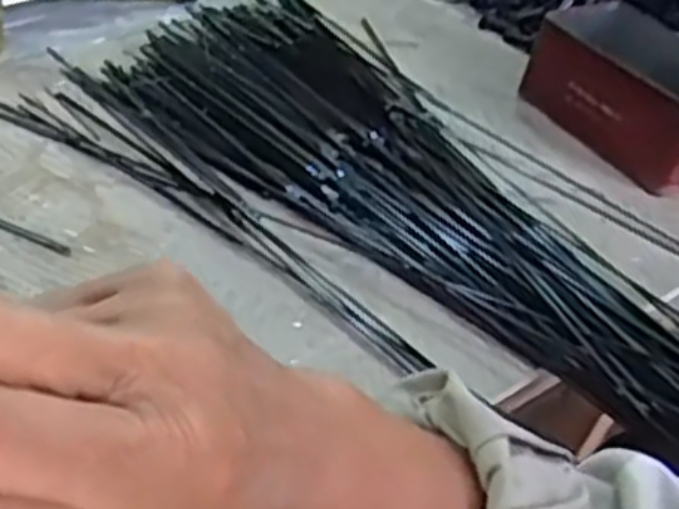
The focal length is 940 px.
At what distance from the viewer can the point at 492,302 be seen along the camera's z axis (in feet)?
2.06

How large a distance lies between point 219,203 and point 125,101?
0.15m

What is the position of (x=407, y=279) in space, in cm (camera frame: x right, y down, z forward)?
(4.2, 1.8, 64.9)

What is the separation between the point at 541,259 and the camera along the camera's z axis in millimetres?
671

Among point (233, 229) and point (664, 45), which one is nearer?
point (233, 229)

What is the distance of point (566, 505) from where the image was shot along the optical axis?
0.29m

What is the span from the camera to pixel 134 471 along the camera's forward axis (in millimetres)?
170

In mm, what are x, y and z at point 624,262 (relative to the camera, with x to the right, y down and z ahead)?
(192, 8, 706)

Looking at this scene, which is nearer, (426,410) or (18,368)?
(18,368)

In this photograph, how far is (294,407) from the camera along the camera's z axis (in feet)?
0.73

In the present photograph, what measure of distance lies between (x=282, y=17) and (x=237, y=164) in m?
0.27

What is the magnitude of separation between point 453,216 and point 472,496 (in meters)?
0.43

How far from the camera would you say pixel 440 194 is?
2.359 feet

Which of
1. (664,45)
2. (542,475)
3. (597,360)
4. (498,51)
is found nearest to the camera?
(542,475)

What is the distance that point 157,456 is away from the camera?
17.1 cm

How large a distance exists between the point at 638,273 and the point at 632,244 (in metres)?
0.02

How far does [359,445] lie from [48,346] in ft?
0.33

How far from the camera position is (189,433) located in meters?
0.18

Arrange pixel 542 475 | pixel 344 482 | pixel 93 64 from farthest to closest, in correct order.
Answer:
pixel 93 64, pixel 542 475, pixel 344 482

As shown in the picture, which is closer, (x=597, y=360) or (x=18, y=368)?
(x=18, y=368)

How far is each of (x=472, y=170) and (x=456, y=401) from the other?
482mm

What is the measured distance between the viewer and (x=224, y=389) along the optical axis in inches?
7.48

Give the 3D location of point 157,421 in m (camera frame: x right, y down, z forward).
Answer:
(-0.035, 0.032, 0.175)
